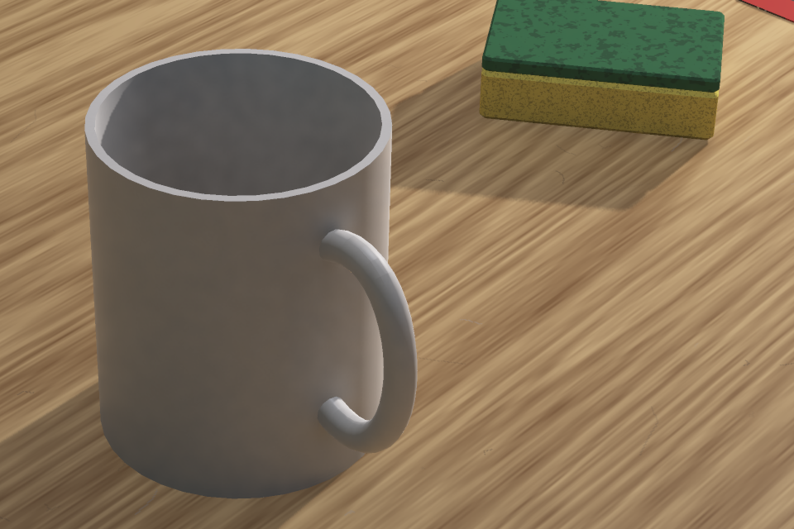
(1) Is the sponge near column 604, row 66 less than 20 in from the camera?
Solution: no
(2) Is the mug near column 248, row 281 less than 60 in from the camera?
Solution: yes
(3) Is the point at column 107, row 344 less than 50 in from the camera?
Solution: yes
(4) Is the point at column 306, row 355 less than 52 in from the camera?
Solution: yes
